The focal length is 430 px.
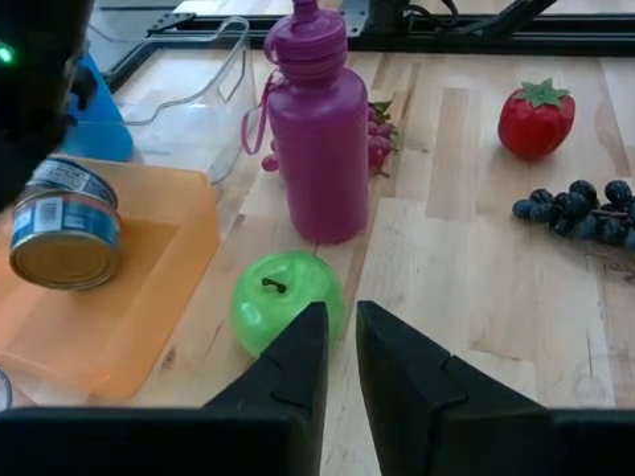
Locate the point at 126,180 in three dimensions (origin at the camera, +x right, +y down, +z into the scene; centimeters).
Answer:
(-17.8, -5.3, 39.1)

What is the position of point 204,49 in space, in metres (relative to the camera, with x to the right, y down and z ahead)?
(-0.176, -0.292, 0.658)

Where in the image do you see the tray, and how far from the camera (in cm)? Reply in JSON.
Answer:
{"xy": [154, 311], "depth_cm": 30.7}

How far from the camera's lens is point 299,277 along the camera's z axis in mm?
281

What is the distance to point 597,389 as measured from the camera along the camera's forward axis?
0.924ft

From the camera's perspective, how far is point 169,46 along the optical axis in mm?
665

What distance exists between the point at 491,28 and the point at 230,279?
475mm

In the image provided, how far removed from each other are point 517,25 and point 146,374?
594 mm

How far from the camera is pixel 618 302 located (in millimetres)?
322

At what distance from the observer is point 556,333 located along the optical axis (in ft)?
1.015

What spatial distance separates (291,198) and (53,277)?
0.684ft

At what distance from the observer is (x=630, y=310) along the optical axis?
317 mm

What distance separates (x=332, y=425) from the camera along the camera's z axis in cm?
28.3

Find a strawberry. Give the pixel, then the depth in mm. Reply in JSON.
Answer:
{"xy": [537, 119], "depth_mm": 393}

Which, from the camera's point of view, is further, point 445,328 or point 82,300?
point 82,300

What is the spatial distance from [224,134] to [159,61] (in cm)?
26.1

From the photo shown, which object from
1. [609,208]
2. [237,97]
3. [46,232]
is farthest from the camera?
[237,97]

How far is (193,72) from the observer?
61.4cm

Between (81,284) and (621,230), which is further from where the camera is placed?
(81,284)
